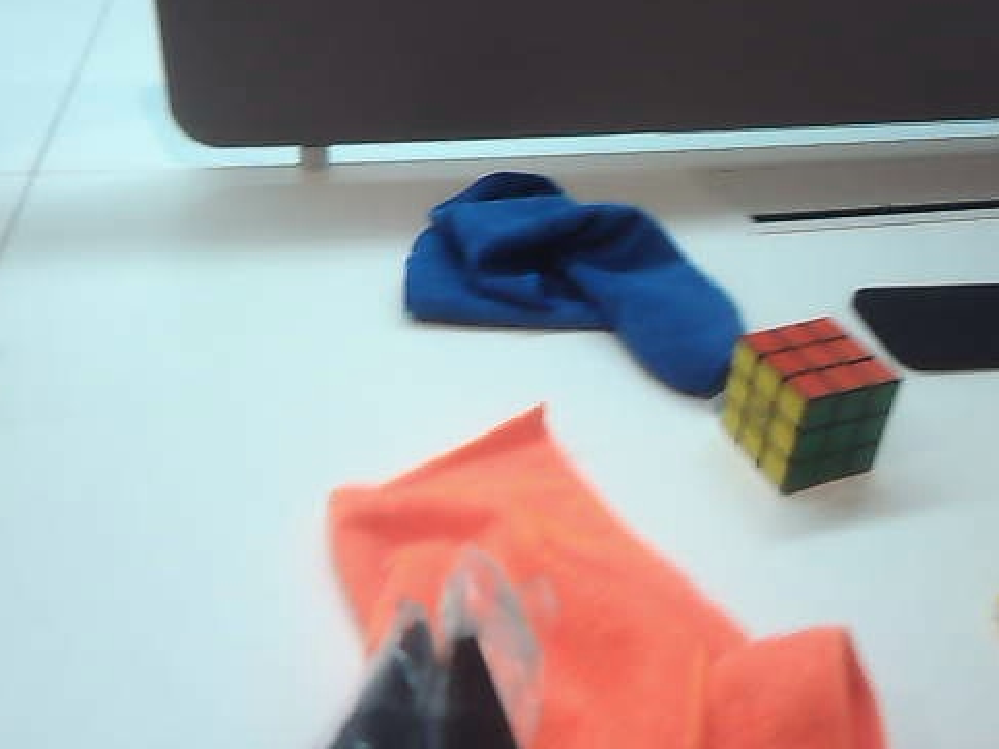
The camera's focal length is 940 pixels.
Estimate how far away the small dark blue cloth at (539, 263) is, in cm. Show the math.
Actual size ≈ 21.3 cm
Edge pixels: (422, 231), (739, 319)
Size in pixels = √((739 − 422)² + (319 − 231)²) = 329 px
Distance = focal length × actual size / size in pixels = 940 × 21.3 / 329 = 60.9 cm
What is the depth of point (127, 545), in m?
0.41
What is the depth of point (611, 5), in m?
0.72
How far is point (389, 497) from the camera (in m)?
0.41
